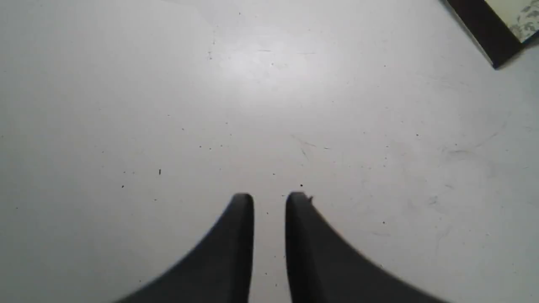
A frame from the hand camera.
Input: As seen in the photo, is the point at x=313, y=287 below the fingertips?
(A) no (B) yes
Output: B
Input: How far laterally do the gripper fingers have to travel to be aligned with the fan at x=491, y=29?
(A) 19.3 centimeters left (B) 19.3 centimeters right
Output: B
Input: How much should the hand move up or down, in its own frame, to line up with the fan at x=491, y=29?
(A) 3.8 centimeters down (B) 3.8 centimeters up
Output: B
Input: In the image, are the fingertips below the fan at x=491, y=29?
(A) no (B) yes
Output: B
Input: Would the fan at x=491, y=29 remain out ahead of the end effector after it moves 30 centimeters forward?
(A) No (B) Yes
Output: A
